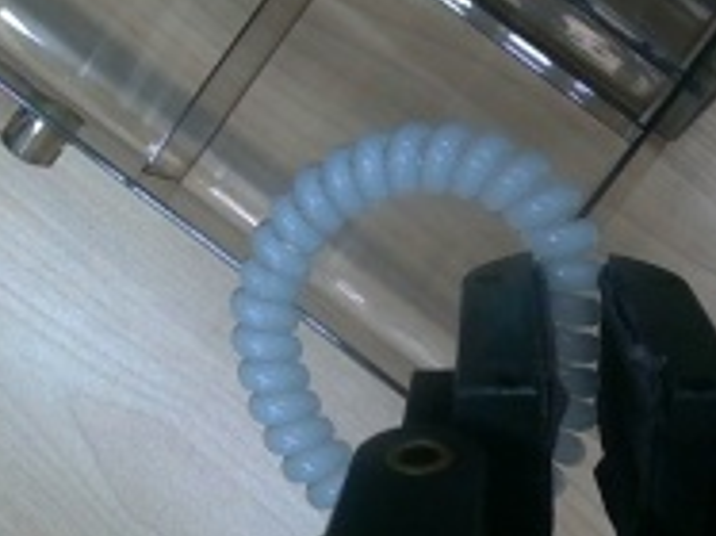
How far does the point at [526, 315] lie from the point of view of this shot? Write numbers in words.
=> nine centimetres
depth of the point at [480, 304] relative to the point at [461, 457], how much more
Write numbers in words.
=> two centimetres
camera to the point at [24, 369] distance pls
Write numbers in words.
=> twenty-two centimetres
